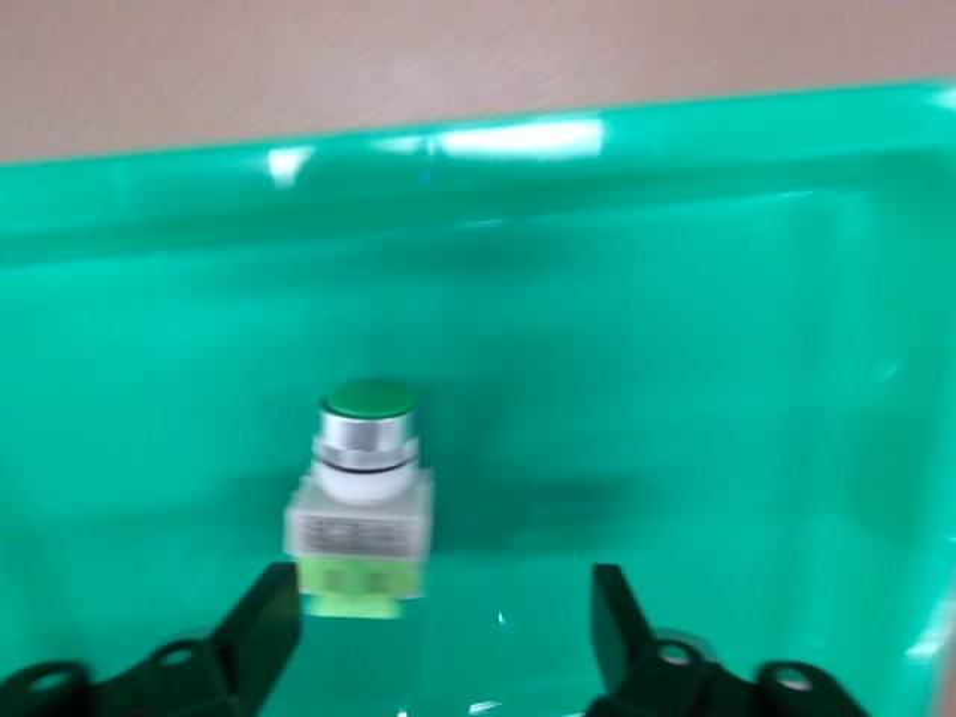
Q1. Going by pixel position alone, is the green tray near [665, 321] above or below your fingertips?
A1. above

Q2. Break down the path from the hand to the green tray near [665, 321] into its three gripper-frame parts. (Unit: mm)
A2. 65 millimeters right, then 74 millimeters up, then 17 millimeters forward

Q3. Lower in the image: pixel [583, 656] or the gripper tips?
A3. pixel [583, 656]

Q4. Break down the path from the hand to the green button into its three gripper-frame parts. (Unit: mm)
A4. 24 millimeters left, then 52 millimeters up, then 7 millimeters forward

